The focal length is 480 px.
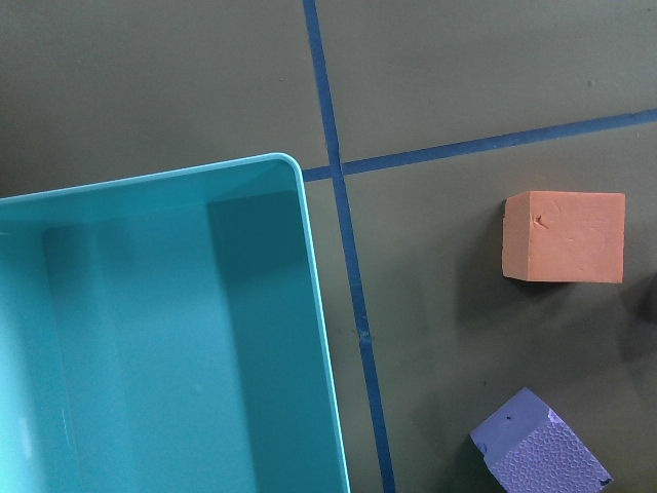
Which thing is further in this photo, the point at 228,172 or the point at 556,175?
the point at 556,175

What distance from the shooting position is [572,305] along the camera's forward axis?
0.377 m

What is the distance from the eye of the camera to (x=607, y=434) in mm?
379

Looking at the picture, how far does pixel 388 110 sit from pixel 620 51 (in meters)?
0.186

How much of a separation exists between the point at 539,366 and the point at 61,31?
473 millimetres

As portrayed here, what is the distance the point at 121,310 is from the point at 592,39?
434 mm

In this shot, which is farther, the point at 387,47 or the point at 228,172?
the point at 387,47

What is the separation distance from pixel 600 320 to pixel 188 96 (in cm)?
37.4

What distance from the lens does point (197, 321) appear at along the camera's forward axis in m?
0.389

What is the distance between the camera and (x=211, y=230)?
15.24 inches

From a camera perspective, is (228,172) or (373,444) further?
(373,444)

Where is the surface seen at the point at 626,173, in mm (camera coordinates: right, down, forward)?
(233, -60, 373)

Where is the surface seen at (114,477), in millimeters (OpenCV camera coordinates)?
(-178, 189, 396)

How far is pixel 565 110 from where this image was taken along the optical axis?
1.227 feet

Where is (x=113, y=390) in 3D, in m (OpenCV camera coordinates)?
(-0.178, 0.117, 0.394)

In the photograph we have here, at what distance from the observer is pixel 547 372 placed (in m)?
0.379

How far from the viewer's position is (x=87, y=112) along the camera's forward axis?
0.390m

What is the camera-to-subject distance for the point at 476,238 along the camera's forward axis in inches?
14.93

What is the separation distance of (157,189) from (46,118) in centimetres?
15.8

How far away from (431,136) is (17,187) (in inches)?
13.44

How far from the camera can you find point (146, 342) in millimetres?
391
